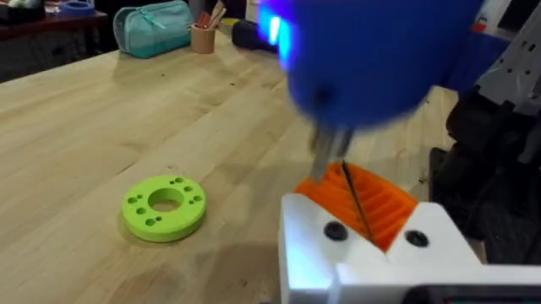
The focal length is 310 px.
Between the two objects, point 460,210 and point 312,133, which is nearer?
point 460,210

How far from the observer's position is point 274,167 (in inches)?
19.02

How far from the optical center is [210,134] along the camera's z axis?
0.526 meters

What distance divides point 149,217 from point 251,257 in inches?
4.81

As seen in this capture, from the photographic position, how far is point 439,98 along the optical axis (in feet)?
2.765

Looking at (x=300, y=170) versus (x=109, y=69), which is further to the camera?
(x=109, y=69)

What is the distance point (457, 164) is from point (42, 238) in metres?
0.538

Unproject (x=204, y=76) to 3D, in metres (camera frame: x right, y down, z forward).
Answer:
(-0.146, -0.183, 0.714)

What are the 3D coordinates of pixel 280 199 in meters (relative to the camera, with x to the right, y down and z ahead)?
(0.017, 0.061, 0.419)

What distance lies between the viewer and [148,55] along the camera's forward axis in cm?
75.3

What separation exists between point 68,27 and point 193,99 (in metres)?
1.116

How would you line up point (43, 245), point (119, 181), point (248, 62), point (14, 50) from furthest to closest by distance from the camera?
point (14, 50), point (248, 62), point (119, 181), point (43, 245)

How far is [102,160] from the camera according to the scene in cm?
43.4

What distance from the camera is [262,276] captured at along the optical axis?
0.331m

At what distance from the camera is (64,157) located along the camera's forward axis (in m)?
0.427

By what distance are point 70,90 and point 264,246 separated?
476mm

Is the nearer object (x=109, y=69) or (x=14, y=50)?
(x=109, y=69)

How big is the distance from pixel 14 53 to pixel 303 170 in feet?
9.200

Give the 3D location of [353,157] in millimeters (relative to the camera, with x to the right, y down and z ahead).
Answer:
(151, 4, 542)

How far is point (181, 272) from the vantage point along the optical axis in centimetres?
32.0

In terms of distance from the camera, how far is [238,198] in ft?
1.363

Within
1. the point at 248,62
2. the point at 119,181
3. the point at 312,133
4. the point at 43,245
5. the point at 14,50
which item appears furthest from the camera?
the point at 14,50

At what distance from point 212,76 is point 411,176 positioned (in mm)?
476
